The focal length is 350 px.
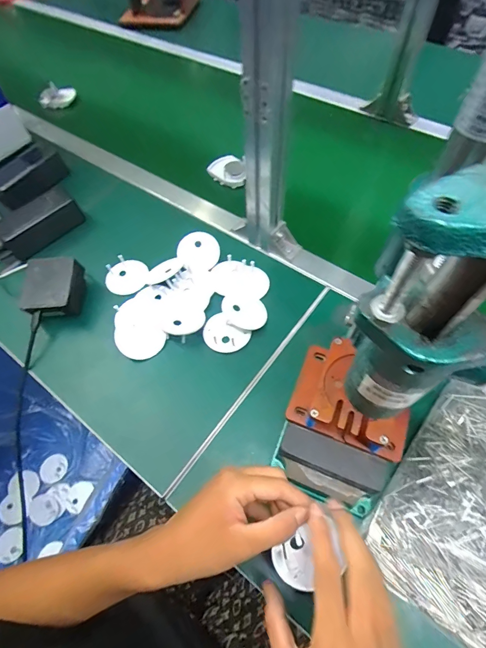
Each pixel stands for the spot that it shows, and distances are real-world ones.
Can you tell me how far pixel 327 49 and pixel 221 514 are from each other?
68.91 inches

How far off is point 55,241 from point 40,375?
0.750 feet

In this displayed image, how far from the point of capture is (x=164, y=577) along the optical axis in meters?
0.279

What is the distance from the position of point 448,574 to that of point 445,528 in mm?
38

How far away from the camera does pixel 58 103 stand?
26.96 inches

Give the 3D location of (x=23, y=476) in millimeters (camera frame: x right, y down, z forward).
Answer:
(-485, 336, 772)

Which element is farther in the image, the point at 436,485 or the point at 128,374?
the point at 128,374

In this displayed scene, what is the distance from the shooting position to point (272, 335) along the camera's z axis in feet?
1.519

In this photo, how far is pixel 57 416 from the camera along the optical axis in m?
0.824

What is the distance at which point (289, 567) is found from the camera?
0.295m

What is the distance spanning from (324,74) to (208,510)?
5.804 ft

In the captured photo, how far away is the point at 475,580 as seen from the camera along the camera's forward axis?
0.315m

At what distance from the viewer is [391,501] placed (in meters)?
0.355

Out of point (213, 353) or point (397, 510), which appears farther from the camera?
point (213, 353)

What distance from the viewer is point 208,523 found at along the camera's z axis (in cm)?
28.2

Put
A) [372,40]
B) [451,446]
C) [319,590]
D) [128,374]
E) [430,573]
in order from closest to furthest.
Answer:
[319,590] → [430,573] → [451,446] → [128,374] → [372,40]

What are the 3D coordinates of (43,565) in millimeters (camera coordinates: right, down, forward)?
(-187, 226, 328)

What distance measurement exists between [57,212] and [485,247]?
583 millimetres

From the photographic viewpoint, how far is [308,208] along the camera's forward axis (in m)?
0.846

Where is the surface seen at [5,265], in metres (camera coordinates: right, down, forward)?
(-0.371, -0.092, 0.547)

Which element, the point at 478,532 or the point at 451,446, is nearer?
the point at 478,532

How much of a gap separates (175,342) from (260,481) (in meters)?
0.227

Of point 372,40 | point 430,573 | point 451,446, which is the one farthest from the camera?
point 372,40
